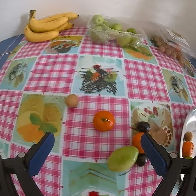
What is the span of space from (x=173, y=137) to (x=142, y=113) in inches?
4.15

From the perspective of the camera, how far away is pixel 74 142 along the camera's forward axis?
0.172m

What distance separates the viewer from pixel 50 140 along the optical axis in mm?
91

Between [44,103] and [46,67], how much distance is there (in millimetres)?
109

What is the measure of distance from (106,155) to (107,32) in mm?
301

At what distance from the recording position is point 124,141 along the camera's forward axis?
17.9cm

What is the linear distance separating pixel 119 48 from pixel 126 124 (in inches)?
9.32

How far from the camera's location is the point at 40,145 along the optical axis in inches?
2.91

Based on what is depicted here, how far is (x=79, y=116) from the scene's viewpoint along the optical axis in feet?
0.641

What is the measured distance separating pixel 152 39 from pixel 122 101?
1.221ft

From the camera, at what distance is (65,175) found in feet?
0.458

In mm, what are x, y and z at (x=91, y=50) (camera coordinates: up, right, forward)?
(139, -17, 282)

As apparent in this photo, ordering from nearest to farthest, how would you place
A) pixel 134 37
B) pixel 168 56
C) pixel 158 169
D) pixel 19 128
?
1. pixel 158 169
2. pixel 19 128
3. pixel 134 37
4. pixel 168 56

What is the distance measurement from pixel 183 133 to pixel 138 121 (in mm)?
110

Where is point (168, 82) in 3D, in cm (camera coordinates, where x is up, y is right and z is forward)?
(4.7, 20.9, 25.6)

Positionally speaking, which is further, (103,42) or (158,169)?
(103,42)

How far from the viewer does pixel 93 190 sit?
0.130 m

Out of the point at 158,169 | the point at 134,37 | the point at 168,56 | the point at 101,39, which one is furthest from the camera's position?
the point at 168,56

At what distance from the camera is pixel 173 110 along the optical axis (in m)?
0.216

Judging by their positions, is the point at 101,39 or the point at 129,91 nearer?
the point at 129,91

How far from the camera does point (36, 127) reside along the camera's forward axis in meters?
0.175

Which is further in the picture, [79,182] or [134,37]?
[134,37]

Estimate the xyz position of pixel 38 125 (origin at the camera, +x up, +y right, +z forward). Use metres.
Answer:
(-0.054, -0.120, 0.178)
